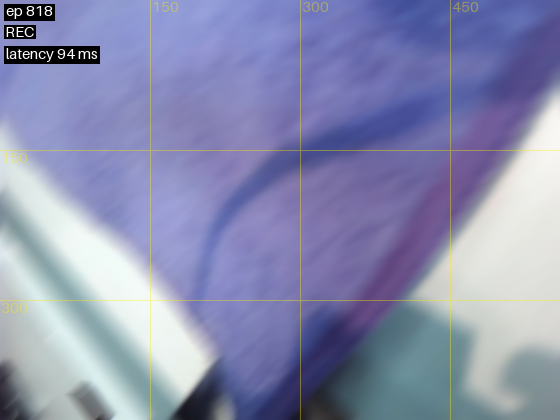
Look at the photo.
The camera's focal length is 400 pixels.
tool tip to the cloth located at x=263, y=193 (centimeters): 4.4
